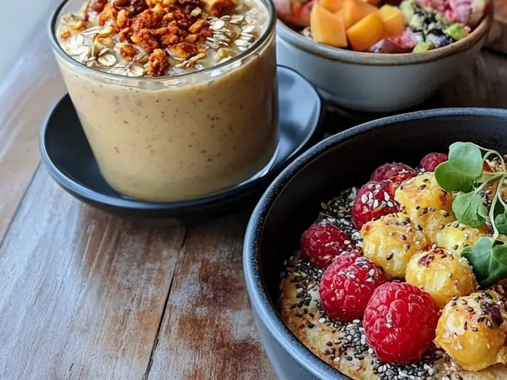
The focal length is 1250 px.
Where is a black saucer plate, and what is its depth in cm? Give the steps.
Location: (103, 196)
Opposite edges: (53, 175), (319, 136)
Size in pixels = sqrt((319 - 53)^2 + (175 - 136)^2) = 269 px
Actual size: about 12.5 cm
Depth = focal length * actual size / size in pixels = 1250 * 12.5 / 269 = 58.1 cm
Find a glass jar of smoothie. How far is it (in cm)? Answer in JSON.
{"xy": [172, 77], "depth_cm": 52.7}
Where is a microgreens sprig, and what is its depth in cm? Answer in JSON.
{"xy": [498, 212], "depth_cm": 50.5}
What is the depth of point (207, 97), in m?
0.541
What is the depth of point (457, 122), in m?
0.545
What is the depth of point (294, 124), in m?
0.612
